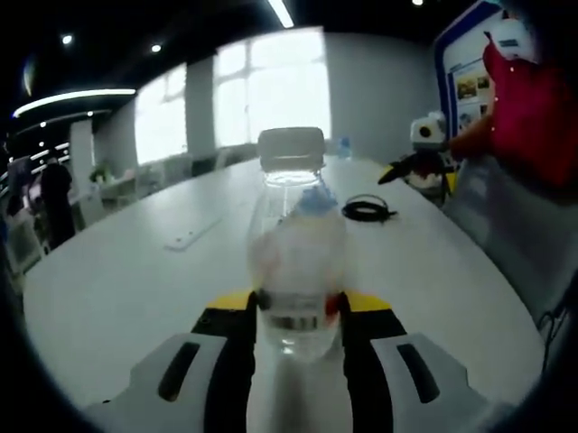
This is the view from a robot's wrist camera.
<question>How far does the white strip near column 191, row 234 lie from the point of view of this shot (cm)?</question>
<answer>36.3 cm</answer>
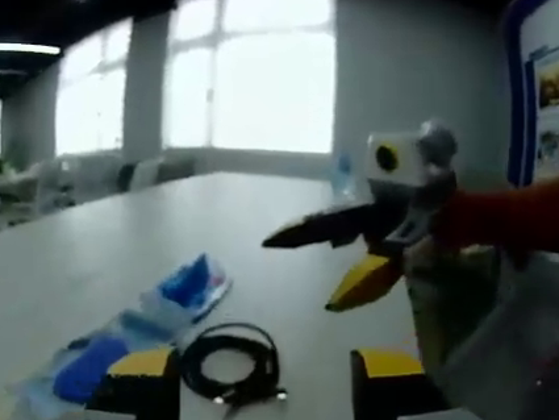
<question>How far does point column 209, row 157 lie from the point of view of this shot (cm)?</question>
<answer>262.6 cm</answer>
